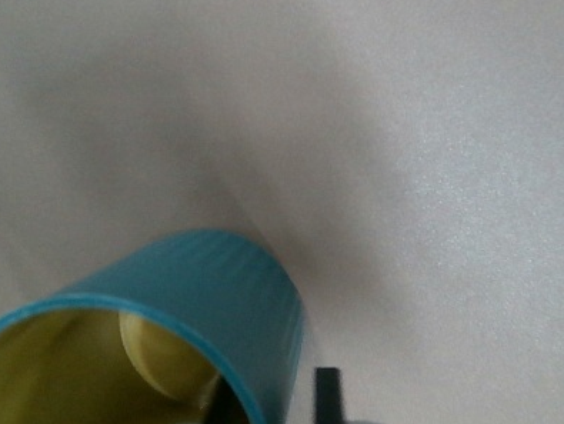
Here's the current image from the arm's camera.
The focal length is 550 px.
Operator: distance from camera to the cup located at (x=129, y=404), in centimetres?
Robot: 19.7
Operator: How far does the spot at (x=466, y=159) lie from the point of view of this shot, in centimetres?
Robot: 19.8
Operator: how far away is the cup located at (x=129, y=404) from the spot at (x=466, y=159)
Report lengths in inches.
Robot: 5.8
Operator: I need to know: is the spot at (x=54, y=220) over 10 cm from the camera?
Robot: yes
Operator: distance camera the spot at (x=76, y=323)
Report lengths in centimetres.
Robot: 19.1
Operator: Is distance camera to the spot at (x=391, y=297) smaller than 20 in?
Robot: yes
